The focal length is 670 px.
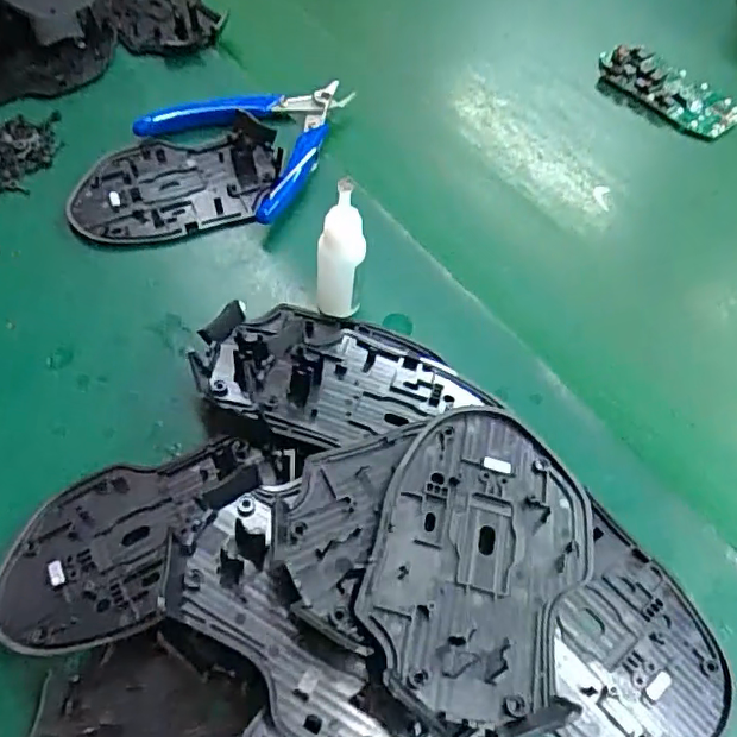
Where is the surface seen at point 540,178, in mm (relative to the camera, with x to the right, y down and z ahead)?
(104, -115, 402)

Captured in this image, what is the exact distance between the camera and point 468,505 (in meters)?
0.25

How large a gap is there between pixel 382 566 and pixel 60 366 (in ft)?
0.62

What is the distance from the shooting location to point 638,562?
0.27 meters

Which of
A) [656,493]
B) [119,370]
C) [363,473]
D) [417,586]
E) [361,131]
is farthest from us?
[361,131]

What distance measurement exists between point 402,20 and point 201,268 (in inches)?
15.74

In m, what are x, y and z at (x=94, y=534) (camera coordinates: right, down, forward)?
(-0.108, 0.065, 0.266)

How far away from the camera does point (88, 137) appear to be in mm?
395

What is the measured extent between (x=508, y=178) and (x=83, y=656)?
326mm

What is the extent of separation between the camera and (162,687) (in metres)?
0.25

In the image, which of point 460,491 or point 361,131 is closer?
point 460,491

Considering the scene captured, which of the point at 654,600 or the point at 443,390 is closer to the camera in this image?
the point at 654,600

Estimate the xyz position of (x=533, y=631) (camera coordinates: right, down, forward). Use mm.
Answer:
(55, 88, 224)

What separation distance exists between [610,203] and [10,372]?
0.34 metres

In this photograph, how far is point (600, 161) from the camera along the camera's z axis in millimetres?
410

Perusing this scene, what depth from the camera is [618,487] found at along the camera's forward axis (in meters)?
0.29

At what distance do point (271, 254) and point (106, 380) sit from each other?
0.11 meters

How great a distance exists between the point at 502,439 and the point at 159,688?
0.519ft

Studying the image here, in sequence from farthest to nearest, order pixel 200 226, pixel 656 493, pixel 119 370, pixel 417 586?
pixel 200 226, pixel 119 370, pixel 656 493, pixel 417 586

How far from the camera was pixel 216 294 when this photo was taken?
34.6 cm

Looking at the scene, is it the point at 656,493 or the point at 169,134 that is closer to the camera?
the point at 656,493

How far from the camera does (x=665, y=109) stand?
0.43m

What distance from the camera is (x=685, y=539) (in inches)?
10.99
